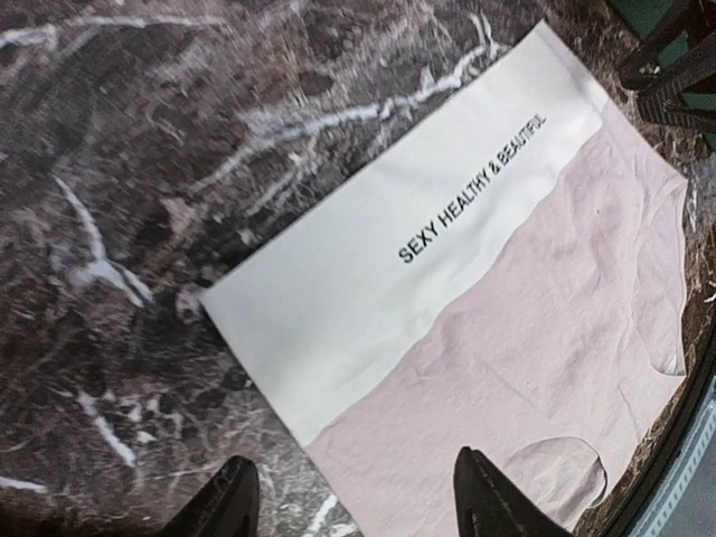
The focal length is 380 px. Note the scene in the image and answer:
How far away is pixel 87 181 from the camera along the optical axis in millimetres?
135

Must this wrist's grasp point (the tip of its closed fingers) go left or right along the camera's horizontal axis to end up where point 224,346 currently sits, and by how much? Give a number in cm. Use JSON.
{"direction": "left", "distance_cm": 5.3}

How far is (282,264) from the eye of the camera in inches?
6.17

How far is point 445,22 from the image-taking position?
185 mm

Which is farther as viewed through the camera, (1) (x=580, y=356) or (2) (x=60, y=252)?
(1) (x=580, y=356)

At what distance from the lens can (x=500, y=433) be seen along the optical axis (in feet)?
0.600

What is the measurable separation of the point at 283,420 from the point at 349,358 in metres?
0.039

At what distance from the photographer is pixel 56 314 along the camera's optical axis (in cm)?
12.9

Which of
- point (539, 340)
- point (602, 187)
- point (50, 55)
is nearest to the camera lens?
point (50, 55)

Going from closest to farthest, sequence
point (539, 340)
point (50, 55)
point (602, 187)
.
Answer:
point (50, 55) → point (539, 340) → point (602, 187)

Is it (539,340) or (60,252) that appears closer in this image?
(60,252)

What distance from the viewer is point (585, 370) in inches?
7.96

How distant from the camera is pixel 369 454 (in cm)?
16.3

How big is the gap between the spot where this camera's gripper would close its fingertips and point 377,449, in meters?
0.078

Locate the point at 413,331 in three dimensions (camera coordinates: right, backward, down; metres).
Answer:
(0.029, -0.171, 0.028)

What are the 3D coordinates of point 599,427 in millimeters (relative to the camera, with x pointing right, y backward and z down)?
(170, -207, 107)

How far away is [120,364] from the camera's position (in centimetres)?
13.7

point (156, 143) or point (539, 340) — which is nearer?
point (156, 143)

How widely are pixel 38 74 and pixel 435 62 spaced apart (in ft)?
0.673

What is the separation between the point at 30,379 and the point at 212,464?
3.57 inches

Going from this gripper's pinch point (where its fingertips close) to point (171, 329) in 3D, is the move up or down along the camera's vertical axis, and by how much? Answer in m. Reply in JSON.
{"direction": "up", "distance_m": 0.030}

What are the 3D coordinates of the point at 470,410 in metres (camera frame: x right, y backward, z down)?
(0.061, -0.178, 0.070)

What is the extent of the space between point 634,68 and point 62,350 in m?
0.339

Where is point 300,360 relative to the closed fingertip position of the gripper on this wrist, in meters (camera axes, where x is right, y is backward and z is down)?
(-0.023, -0.065, -0.016)

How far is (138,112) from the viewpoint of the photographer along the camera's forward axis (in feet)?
0.464

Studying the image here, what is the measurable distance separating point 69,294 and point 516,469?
0.243m
